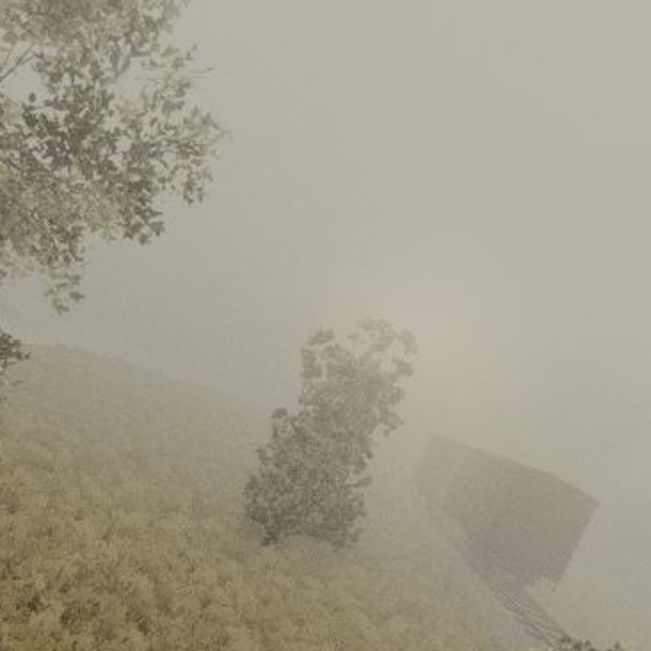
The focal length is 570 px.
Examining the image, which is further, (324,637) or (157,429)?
(157,429)

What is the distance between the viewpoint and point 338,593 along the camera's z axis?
13.4 meters

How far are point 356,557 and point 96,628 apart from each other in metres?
11.1

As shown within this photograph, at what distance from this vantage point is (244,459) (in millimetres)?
26727

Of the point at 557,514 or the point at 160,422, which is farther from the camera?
the point at 160,422

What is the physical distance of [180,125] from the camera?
28.4 feet

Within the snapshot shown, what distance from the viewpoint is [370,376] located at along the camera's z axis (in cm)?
1736

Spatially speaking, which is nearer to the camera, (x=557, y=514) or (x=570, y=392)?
(x=557, y=514)

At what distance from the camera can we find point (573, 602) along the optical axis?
29.9 m

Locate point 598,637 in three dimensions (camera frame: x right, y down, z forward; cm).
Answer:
(1126, 1308, 2334)

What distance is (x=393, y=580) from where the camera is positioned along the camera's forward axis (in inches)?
676

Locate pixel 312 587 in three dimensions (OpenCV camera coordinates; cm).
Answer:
(-34, 668, 1362)

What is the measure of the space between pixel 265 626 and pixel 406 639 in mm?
4659

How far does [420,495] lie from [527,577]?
51.7ft

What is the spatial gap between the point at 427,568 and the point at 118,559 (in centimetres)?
1408

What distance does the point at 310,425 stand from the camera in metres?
17.5

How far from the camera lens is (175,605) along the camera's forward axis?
29.6ft

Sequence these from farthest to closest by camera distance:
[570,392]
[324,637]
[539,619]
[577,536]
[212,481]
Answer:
[570,392] > [577,536] > [539,619] > [212,481] > [324,637]

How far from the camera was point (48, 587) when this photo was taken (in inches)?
329

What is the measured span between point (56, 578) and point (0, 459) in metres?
5.30

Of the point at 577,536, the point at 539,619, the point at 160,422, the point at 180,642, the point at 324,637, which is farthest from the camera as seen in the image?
the point at 160,422
